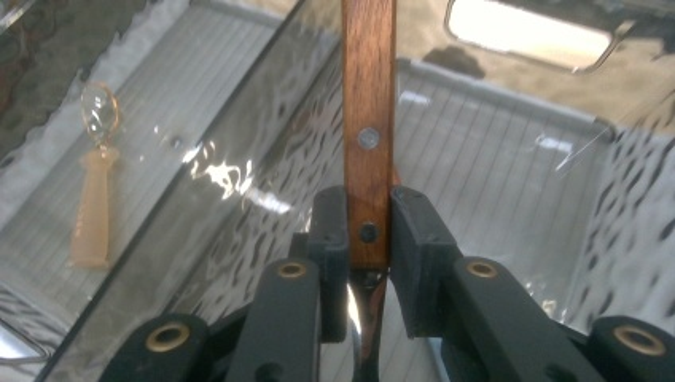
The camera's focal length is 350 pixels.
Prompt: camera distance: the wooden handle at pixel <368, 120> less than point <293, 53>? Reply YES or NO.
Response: YES

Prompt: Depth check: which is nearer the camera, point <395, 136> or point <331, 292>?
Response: Point <331, 292>

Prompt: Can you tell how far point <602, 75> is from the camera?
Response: ~18.8 centimeters

